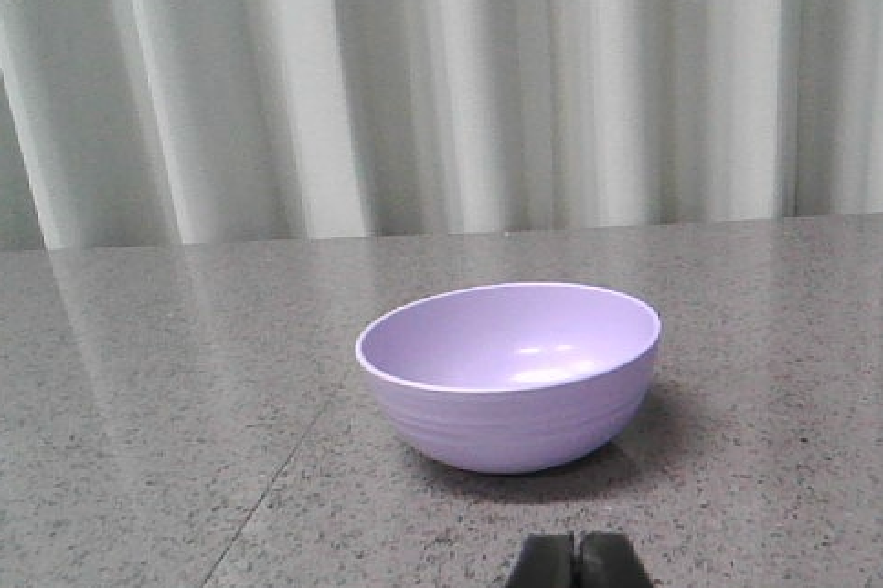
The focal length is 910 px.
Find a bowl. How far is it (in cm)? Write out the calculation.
Pixel: (516, 402)
Edges: (368, 378), (649, 378)
Span in the image = 649 − 368 = 281 px
True span ≈ 11.3 cm
Depth = focal length × true span ÷ span in the image = 910 × 11.3 ÷ 281 = 36.6 cm
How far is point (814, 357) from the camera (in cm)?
49.7
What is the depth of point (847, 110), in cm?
80.1
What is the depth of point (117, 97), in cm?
81.2
